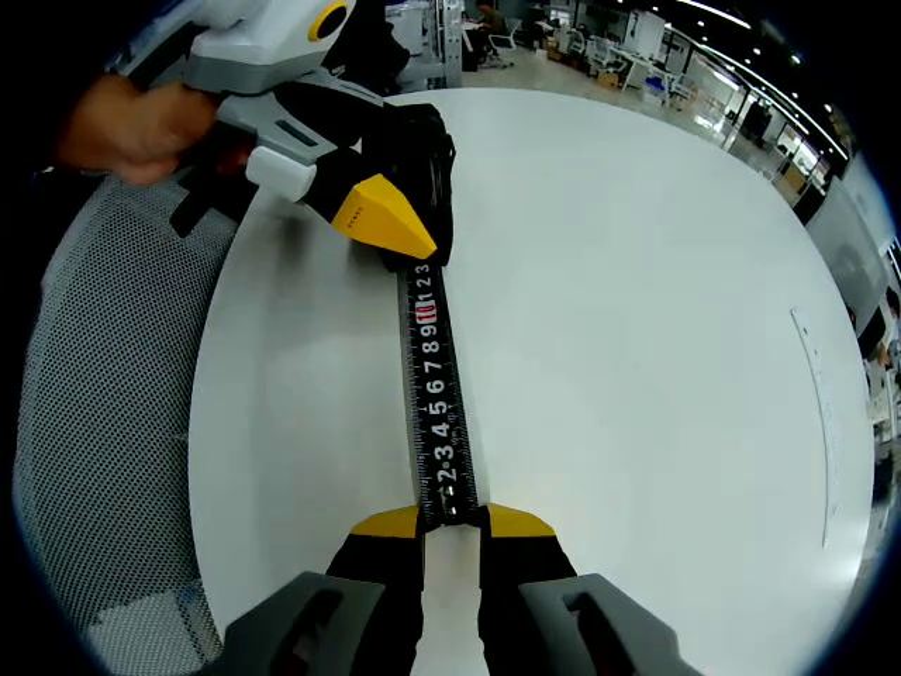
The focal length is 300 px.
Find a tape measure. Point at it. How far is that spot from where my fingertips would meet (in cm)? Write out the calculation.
Where the fingertips would meet: pixel (464, 493), depth ≈ 12.5 cm
Tape measure: pixel (448, 500), depth ≈ 10.6 cm
Forward = object depth - fingertip depth = 10.6 - 12.5 = -1.9 cm
Right of the fingertips ≈ -0.7 cm
Down from the fingertips ≈ -0.6 cm
Straight-line distance = √(forward² + right² + down²) = √((-1.9)² + (-0.7)² + (-0.6)²) = 2.1 cm
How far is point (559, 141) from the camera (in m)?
0.224
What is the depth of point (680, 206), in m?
0.197
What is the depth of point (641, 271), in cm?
16.7
